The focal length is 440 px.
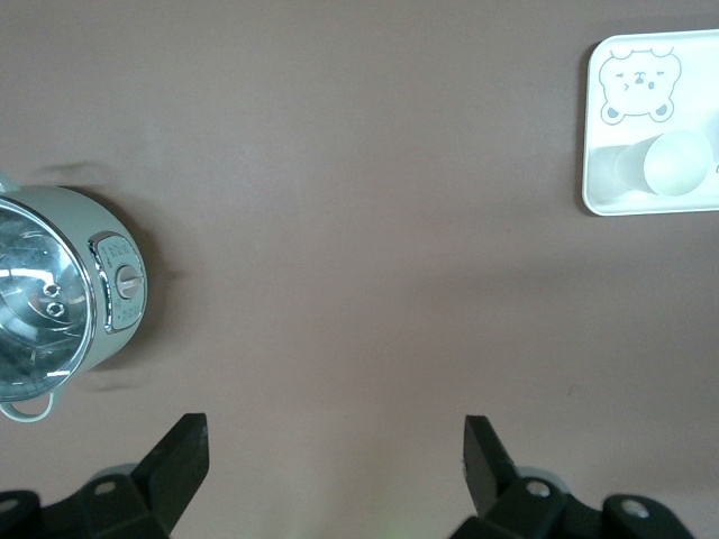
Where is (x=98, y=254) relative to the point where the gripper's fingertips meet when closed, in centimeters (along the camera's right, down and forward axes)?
(-29.1, -8.5, 32.8)

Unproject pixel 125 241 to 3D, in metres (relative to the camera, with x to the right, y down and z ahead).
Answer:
(-0.299, -0.041, 0.544)

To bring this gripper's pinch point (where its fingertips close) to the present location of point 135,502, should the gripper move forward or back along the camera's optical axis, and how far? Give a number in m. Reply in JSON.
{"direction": "back", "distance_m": 0.065}

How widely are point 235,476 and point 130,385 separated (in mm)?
211

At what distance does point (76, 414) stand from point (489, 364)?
62.1 centimetres

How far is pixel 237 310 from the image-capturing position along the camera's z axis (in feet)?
2.026

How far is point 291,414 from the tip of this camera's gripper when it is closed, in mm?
516

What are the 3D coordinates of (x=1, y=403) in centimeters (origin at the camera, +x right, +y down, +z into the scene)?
(-44.5, 15.9, 53.2)

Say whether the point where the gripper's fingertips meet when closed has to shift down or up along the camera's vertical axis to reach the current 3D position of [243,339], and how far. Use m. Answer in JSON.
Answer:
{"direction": "down", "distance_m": 0.032}

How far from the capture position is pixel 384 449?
0.659 metres

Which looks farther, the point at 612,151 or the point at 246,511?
the point at 246,511

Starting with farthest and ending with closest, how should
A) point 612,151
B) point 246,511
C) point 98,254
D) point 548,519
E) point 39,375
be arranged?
point 246,511 → point 612,151 → point 39,375 → point 98,254 → point 548,519

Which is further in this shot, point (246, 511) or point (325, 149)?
point (246, 511)

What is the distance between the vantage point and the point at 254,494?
0.677 meters

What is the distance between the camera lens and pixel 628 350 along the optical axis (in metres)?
0.625

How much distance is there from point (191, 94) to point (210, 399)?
0.427 m

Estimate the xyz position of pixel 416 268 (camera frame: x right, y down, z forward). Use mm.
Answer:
(73, -8, 603)

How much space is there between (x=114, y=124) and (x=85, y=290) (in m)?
0.235

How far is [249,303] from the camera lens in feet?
2.020

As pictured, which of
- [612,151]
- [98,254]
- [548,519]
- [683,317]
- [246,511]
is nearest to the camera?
[548,519]

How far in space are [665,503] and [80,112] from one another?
1.023 metres

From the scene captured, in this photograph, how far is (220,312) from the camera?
619 millimetres

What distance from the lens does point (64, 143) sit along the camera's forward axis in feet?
1.878

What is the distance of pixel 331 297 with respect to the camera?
612 millimetres

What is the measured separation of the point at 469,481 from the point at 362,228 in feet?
1.542

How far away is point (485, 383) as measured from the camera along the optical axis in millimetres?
636

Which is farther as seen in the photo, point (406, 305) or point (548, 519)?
point (406, 305)
